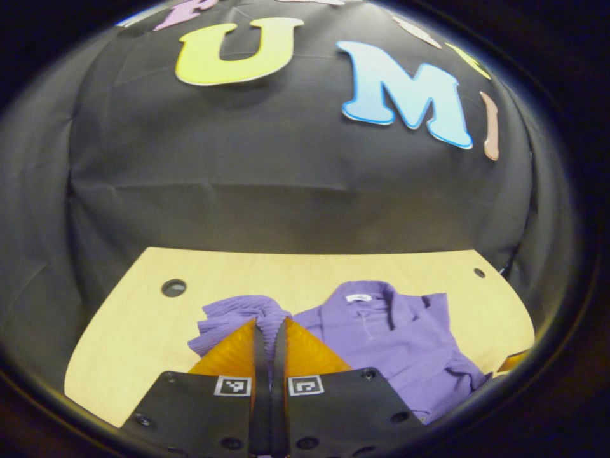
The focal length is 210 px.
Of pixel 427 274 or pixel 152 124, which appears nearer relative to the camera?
pixel 152 124

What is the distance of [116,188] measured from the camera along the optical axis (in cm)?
41.0

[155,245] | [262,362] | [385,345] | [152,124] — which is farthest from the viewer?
[155,245]

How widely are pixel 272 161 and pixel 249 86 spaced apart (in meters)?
0.230

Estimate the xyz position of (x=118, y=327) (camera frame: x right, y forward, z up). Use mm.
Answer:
(-342, 216, -217)

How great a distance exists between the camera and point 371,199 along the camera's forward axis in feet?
1.645

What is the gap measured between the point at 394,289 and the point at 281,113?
505 millimetres

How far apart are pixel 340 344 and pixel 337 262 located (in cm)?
27.1

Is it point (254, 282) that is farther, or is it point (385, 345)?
point (254, 282)

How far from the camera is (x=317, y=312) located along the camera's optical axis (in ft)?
1.147

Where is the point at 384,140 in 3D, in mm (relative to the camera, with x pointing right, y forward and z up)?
(206, 436, 244)

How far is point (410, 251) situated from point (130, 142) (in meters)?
0.941

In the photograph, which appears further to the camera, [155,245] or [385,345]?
[155,245]

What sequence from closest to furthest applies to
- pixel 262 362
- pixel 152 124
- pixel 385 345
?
pixel 262 362, pixel 385 345, pixel 152 124

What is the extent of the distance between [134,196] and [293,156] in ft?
1.556

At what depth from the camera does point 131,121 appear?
33.4cm

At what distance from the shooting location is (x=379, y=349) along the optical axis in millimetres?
259

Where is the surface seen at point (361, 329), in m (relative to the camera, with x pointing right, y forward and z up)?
(0.111, 0.319, -0.203)

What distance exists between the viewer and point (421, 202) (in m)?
0.527

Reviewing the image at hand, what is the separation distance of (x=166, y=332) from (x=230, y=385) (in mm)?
320

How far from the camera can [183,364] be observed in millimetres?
205

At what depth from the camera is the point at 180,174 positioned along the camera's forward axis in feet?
1.399

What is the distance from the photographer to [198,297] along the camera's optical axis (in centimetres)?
35.1
